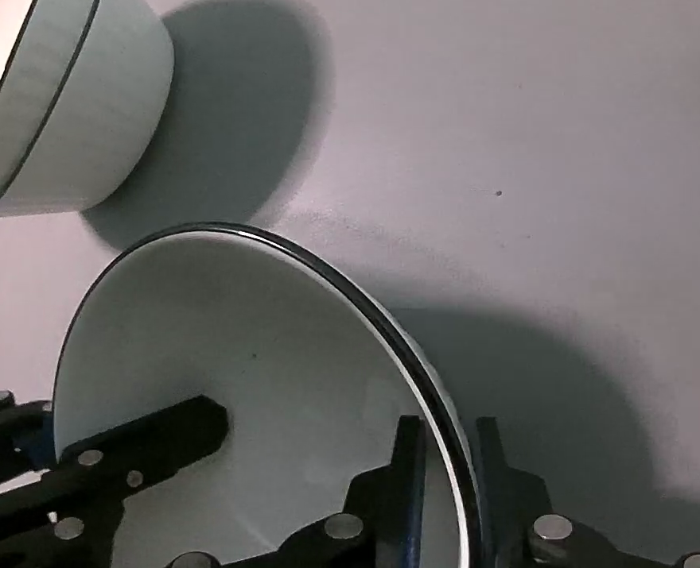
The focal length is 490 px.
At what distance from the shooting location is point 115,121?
159 mm

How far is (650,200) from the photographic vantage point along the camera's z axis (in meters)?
0.120

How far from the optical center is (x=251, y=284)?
0.122 meters

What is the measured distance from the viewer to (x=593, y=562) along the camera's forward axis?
6.1cm

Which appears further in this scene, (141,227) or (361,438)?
(141,227)

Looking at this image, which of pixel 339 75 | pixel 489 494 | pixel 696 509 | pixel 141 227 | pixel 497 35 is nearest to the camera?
pixel 489 494

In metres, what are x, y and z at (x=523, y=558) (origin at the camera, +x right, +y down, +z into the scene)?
(0.027, 0.046, 0.069)

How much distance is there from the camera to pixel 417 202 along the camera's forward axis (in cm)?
14.9

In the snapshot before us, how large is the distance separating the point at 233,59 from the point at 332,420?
14.8cm

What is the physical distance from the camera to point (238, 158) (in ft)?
0.587

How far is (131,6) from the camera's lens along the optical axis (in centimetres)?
15.0

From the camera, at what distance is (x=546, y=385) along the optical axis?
0.129 m

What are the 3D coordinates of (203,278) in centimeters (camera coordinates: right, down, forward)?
(-3.7, -0.2, 12.1)

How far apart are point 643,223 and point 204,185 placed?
0.156 m

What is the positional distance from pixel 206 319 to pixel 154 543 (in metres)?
0.072

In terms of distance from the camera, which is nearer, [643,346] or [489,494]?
[489,494]

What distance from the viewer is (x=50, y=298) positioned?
228 mm

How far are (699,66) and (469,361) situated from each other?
0.121 meters

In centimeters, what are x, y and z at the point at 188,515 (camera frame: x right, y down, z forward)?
(-5.5, 7.3, 14.1)

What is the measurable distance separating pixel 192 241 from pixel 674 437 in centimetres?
13.9

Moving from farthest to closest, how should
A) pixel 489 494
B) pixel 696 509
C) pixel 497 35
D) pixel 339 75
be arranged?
pixel 339 75
pixel 497 35
pixel 696 509
pixel 489 494

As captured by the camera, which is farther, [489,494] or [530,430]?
[530,430]

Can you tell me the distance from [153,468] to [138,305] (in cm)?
4.6
